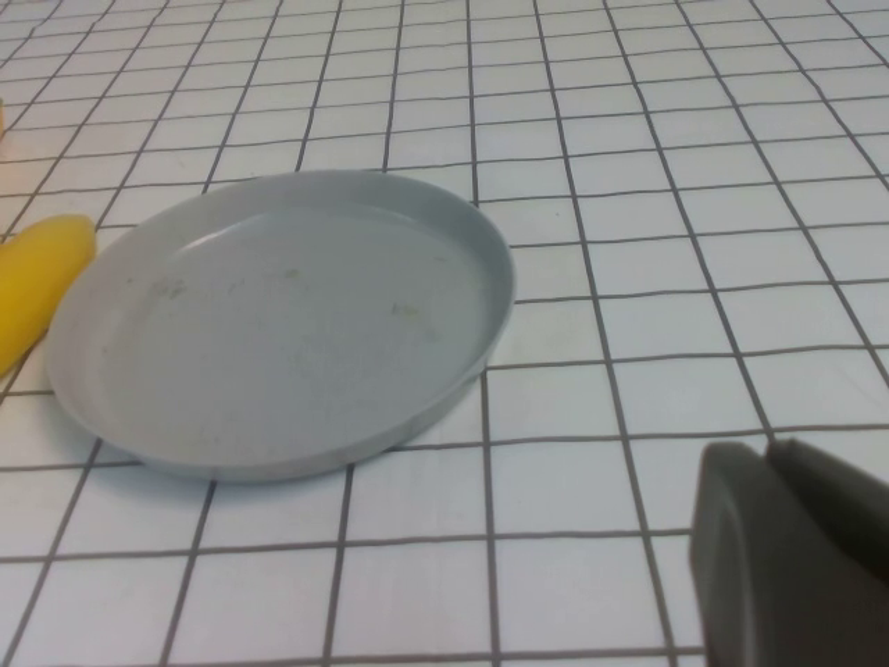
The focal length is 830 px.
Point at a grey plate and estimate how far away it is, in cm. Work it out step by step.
Location: (285, 327)
Endpoints: (47, 374), (514, 281)
Apparent size = sqrt((514 - 47)^2 + (374 - 281)^2) = 476 px
Real size: about 17.8 cm
Depth = focal length * real size / apparent size = 830 * 17.8 / 476 = 31.0 cm
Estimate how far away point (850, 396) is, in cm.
28.9
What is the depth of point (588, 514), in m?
0.260
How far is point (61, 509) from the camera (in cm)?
27.9
